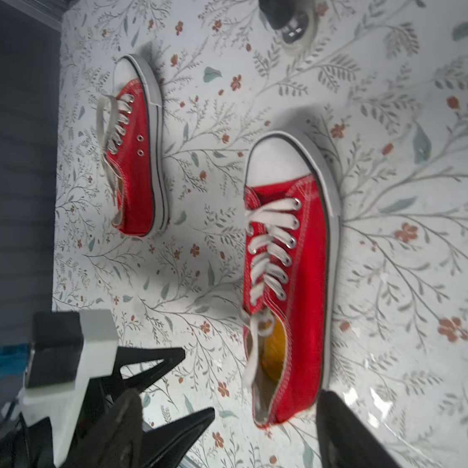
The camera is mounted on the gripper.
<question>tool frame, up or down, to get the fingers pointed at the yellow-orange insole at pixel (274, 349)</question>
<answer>Down.</answer>
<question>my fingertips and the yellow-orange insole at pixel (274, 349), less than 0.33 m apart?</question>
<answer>Yes.</answer>
